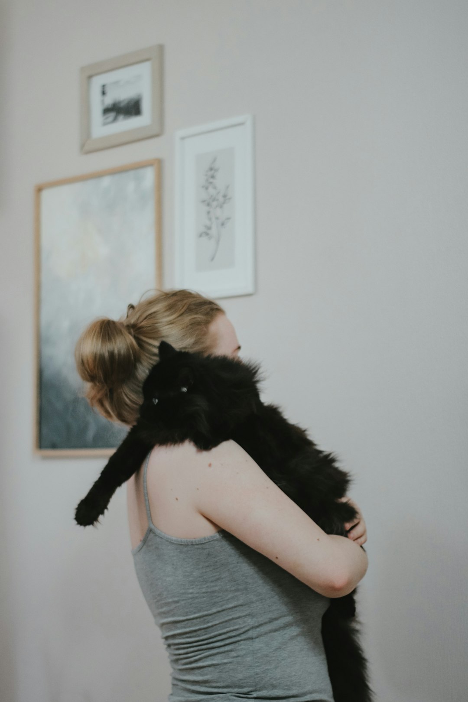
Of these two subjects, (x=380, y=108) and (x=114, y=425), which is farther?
(x=114, y=425)

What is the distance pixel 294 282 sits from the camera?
1807 millimetres

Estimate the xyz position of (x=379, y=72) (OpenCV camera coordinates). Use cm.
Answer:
(41, -79, 172)

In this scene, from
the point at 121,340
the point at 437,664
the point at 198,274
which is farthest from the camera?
the point at 198,274

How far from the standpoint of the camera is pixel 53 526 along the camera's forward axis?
83.7 inches

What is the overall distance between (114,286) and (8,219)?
1.96ft

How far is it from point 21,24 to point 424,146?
1719 millimetres

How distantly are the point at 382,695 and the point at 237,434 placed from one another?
3.24 ft

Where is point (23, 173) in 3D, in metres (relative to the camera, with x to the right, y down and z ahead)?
(-0.81, -0.68, 2.34)

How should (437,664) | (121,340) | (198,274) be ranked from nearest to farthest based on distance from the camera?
(121,340), (437,664), (198,274)

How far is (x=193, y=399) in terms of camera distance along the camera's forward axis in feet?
3.16

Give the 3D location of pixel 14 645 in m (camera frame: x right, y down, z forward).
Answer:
(-0.77, 1.03, 2.14)

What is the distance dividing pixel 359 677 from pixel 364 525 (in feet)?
0.89

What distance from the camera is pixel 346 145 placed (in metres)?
1.76

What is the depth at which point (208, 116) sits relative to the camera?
1997 millimetres

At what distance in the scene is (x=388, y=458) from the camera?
1621mm

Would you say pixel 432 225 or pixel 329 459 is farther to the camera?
pixel 432 225

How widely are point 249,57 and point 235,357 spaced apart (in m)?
1.26

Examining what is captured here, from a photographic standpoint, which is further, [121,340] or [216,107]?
[216,107]

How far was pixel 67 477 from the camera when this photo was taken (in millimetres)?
2111

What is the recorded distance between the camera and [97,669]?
1.98 m

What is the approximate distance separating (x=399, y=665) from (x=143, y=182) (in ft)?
5.41

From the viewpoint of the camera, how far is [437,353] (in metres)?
1.58
